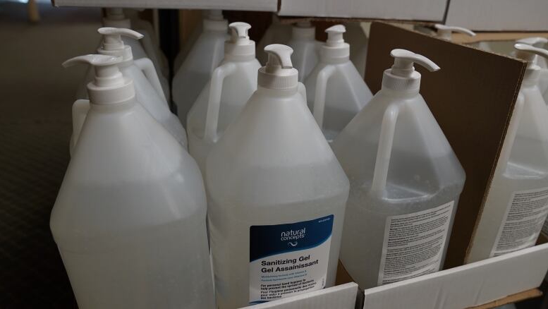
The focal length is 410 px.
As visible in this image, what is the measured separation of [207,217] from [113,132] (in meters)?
0.28

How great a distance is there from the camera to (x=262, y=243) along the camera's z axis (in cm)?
61

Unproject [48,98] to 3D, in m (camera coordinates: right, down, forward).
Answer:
(-1.65, -0.41, 3.02)

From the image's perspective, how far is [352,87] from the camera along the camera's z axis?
2.79 ft

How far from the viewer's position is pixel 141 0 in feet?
2.38

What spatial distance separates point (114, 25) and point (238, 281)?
2.20ft

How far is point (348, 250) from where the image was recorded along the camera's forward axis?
2.53 feet

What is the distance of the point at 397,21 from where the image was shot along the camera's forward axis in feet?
3.10

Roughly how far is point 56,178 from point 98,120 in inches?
64.4

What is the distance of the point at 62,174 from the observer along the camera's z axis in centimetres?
197

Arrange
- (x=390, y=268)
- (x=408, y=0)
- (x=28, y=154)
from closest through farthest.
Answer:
1. (x=390, y=268)
2. (x=408, y=0)
3. (x=28, y=154)

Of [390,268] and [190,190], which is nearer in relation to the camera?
[190,190]

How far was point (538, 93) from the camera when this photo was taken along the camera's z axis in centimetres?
74

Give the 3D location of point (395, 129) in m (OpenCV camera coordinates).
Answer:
(0.19, -0.04, 0.66)

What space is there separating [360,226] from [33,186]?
1.67 m

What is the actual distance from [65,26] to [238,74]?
5.44 metres

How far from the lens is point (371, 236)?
0.71m

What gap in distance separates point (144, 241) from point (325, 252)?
0.27 m

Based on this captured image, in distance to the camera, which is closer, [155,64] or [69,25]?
[155,64]

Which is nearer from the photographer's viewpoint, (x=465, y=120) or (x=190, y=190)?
(x=190, y=190)

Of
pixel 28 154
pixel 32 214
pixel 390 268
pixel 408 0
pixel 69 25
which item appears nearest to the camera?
pixel 390 268

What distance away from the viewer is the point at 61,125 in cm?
257

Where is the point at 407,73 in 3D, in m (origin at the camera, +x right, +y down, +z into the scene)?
(0.20, -0.12, 0.63)
